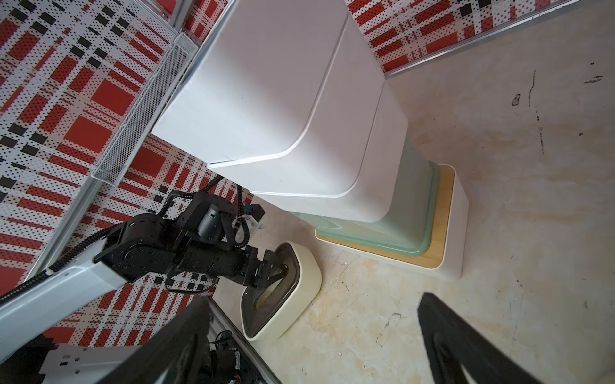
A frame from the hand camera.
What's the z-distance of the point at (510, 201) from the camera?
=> Approximately 29.9 cm.
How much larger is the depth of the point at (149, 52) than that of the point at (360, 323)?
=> Approximately 29.1 cm.
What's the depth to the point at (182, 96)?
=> Approximately 11.7 cm.
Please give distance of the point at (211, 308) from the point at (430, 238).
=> Approximately 72.4 cm.
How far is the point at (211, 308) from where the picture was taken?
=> Approximately 71.1 cm.
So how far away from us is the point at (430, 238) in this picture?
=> Approximately 25.7 cm.
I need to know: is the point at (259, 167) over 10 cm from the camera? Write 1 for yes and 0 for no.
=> 1
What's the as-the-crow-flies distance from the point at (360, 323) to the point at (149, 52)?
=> Approximately 88.9 cm.
